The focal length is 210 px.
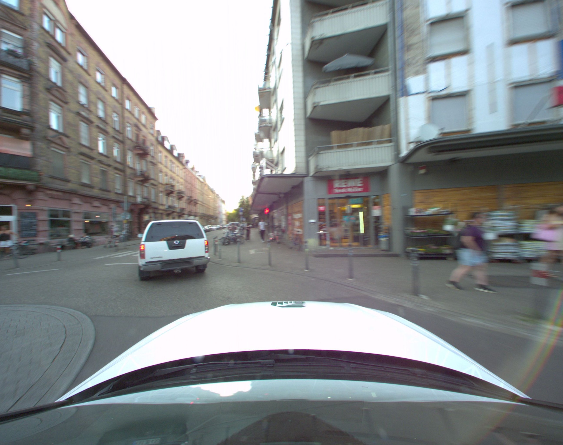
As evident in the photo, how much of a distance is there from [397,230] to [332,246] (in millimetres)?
2755

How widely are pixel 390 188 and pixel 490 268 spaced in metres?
3.86

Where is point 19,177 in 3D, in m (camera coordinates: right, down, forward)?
(-16.28, -2.62, 12.87)

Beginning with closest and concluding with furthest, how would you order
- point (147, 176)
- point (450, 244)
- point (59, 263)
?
1. point (450, 244)
2. point (59, 263)
3. point (147, 176)

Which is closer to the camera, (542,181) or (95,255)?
(542,181)

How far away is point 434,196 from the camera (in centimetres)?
767

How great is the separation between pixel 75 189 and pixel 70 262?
406 inches

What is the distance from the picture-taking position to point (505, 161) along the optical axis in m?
7.13

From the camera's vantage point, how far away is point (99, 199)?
65.9ft

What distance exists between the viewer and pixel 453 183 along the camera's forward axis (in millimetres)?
7455

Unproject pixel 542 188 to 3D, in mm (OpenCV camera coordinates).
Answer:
(8475, -1049, 6937)

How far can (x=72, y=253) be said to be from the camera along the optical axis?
14.5m

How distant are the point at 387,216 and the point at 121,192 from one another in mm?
27376

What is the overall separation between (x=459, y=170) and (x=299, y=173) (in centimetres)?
600

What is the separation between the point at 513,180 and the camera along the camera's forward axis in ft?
23.2

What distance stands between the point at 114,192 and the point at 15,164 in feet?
31.9

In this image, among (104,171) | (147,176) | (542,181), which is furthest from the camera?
(147,176)

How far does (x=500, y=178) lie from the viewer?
7.16 meters

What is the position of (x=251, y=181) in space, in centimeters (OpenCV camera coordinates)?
(-650, -752, 4027)

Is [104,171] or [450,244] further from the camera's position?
[104,171]

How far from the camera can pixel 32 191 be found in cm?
1332

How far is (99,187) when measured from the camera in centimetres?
2031

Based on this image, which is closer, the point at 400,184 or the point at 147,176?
the point at 400,184
